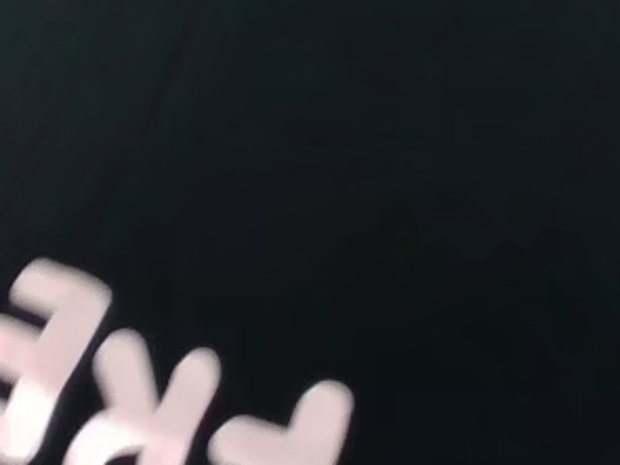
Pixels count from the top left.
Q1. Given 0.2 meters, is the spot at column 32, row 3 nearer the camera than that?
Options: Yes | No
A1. No

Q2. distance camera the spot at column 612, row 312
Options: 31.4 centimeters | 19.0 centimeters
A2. 31.4 centimeters

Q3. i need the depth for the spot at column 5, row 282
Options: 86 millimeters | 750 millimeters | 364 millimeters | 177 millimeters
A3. 364 millimeters

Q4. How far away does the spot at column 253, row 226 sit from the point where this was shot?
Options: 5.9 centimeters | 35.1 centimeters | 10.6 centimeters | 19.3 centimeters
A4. 35.1 centimeters

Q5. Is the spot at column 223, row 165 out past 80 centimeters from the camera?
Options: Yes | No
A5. No

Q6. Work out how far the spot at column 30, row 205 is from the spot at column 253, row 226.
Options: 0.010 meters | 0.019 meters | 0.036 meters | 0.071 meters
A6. 0.071 meters

